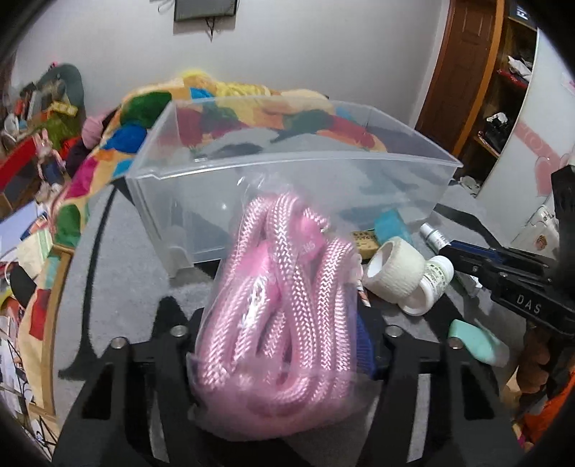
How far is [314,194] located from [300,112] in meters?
0.16

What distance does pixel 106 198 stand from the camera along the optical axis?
17.3 centimetres

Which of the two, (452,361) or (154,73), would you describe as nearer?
(452,361)

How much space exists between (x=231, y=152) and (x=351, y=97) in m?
1.89

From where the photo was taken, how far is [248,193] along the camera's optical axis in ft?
0.36

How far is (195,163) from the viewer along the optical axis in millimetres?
90

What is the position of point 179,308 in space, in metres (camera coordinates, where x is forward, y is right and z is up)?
(0.114, -0.064, -0.045)

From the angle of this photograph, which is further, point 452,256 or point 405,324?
point 452,256

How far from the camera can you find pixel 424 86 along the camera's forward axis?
1591mm

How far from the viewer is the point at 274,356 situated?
0.226 ft

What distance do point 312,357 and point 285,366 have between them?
0.033ft

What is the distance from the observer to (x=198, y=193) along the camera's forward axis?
97 millimetres

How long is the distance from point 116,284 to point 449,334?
228mm

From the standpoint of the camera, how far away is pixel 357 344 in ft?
0.25

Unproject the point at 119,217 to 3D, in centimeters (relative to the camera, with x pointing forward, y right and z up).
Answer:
(15.6, -15.1, 1.3)

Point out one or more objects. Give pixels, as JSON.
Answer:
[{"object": "clear plastic bin", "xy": [288, 169]}]

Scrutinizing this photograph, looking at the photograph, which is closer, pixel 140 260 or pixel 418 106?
pixel 140 260

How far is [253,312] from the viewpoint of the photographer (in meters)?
0.07
